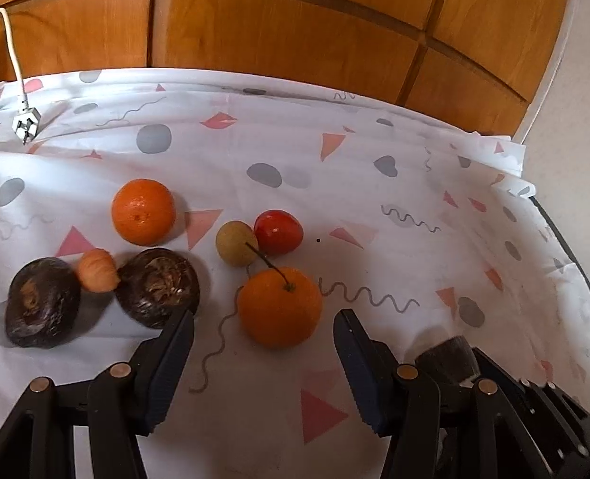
Q1. Distance between the surface at (402, 179) and the surface at (385, 215) please
Give it in millimetres.
A1. About 74mm.

Q2. Where along the depth axis is the surface at (385, 215), counting from the camera? Give it in millimetres.
A2. About 249mm.

Q3. Can you measure the surface at (418, 112) to the surface at (367, 402)? Give it in millimetres.
A3. About 502mm.

Q4. Checking: how far is the surface at (241, 281) from my camera right now? Give it in millimetres.
A4. About 163mm.

Q5. I'm trying to figure out if the surface at (388, 336) or the surface at (402, 179) is closer to the camera. Which?
A5. The surface at (388, 336).

Q6. Which is further off, the surface at (367, 402) or the surface at (136, 10)?
A6. The surface at (136, 10).

